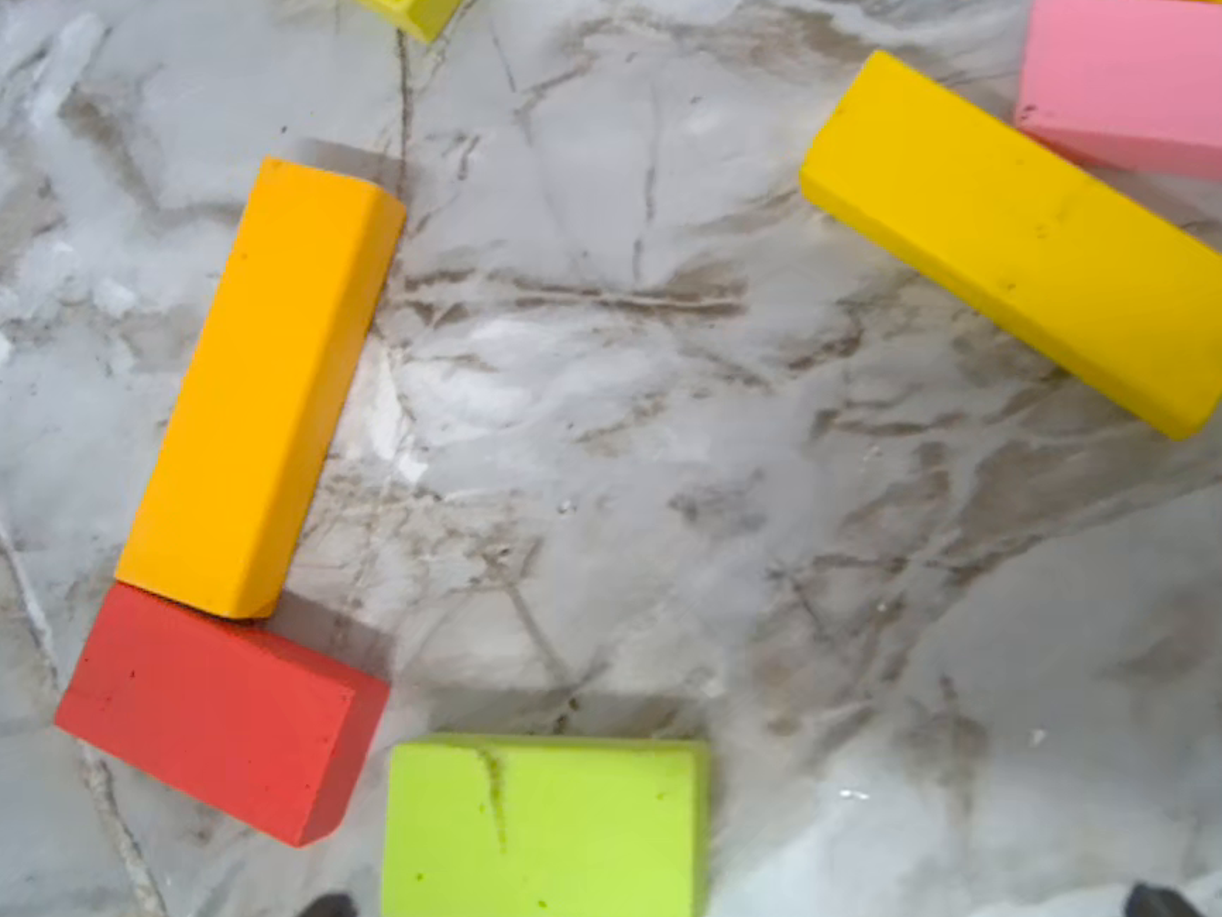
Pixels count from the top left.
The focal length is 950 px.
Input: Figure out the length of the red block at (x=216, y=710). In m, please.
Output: 0.062 m
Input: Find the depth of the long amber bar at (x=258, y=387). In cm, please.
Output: 20.0 cm
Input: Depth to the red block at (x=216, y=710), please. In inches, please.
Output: 7.5 in
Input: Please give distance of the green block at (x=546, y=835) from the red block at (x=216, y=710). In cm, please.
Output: 7.2 cm
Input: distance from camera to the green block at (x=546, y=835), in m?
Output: 0.176 m
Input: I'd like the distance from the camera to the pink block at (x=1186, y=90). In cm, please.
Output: 18.3 cm
